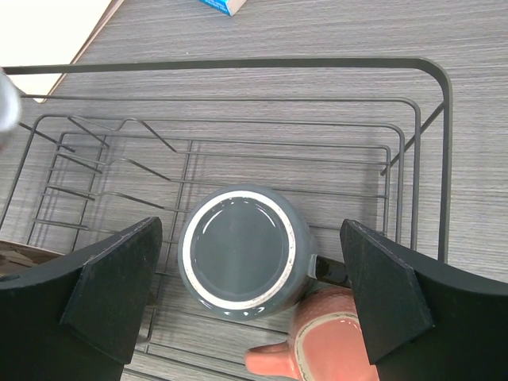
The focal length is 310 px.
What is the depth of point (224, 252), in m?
0.189
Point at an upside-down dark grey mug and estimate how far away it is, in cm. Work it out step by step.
Pixel: (242, 254)
Edge pixels: (191, 213), (301, 293)
Apparent span = √((301 - 191)² + (293 - 213)²) = 136 px
Physical span ≈ 8.5 cm
Distance from the camera = focal length · physical span / apparent span = 310 · 8.5 / 136 = 19.4 cm
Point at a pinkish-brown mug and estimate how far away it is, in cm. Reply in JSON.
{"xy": [337, 341], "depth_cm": 15.8}
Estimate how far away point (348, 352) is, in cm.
15.6
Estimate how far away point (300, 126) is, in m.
0.319
